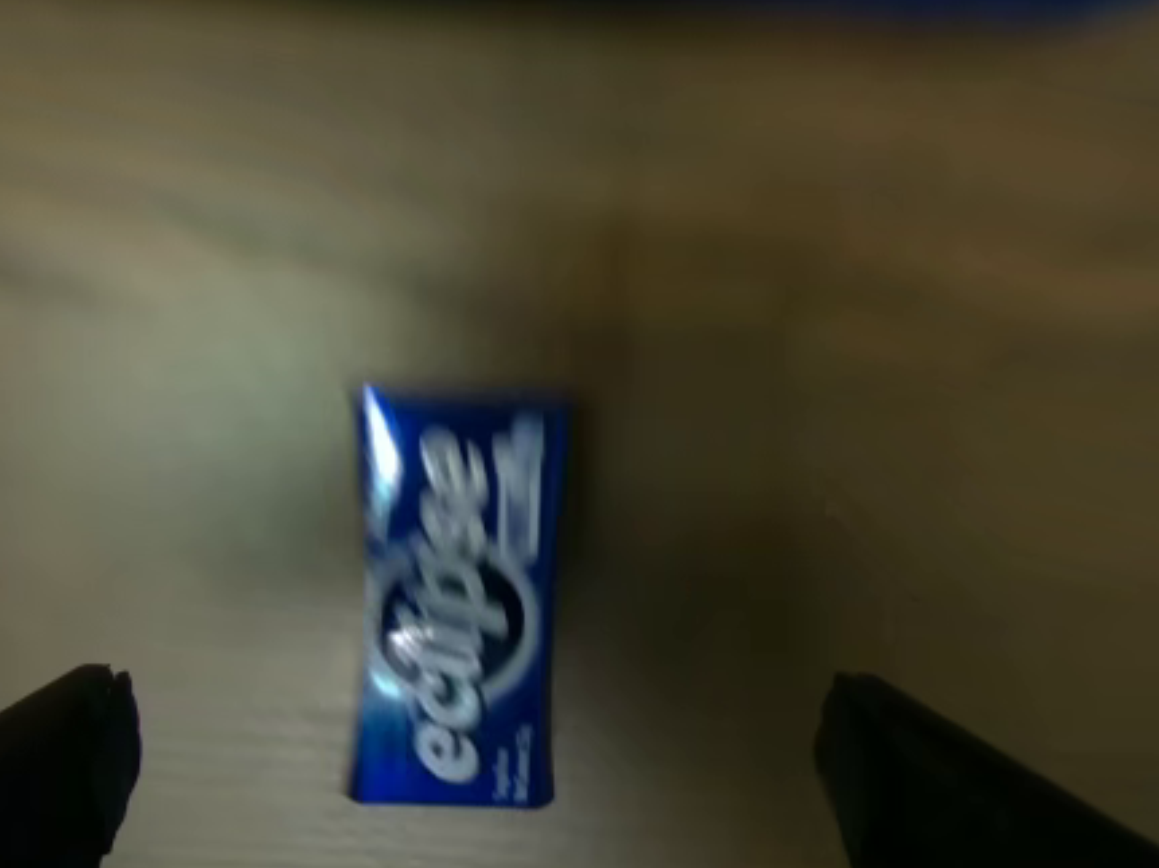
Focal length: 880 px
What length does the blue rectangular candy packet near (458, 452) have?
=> approximately 93 millimeters
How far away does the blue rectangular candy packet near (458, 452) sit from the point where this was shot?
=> approximately 196 millimeters
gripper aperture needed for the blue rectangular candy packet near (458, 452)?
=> approximately 42 millimeters
